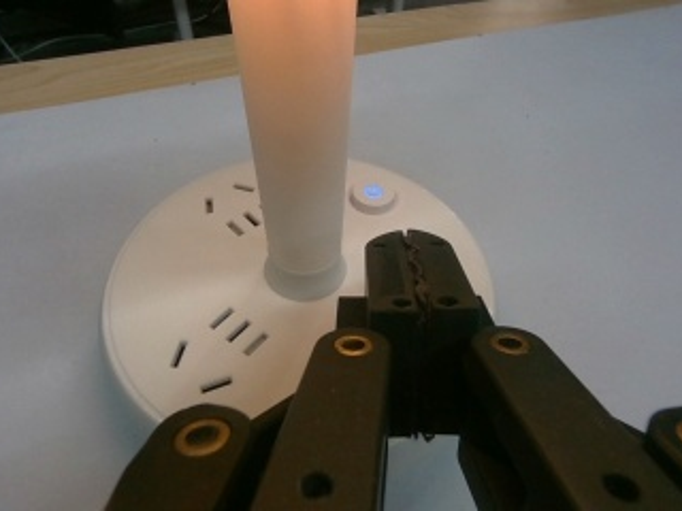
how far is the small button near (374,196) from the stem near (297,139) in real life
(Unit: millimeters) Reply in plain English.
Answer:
A string stretched from the stem near (297,139) to the small button near (374,196) would measure 66 mm.
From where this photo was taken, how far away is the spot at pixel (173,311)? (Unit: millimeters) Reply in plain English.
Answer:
Measured from the camera, the spot at pixel (173,311) is 128 mm away.
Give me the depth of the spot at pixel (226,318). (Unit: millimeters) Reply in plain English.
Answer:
In camera coordinates, the spot at pixel (226,318) has a depth of 127 mm.
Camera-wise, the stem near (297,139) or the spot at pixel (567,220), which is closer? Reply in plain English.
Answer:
Of the stem near (297,139) and the spot at pixel (567,220), the shallower in depth is the stem near (297,139).
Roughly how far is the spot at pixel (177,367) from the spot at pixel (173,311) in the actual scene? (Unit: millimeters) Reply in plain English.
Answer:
Between the spot at pixel (177,367) and the spot at pixel (173,311), the distance is 17 mm.
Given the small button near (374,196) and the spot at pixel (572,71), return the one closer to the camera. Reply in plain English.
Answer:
From the camera's viewpoint, the closer of the small button near (374,196) and the spot at pixel (572,71) is the small button near (374,196).
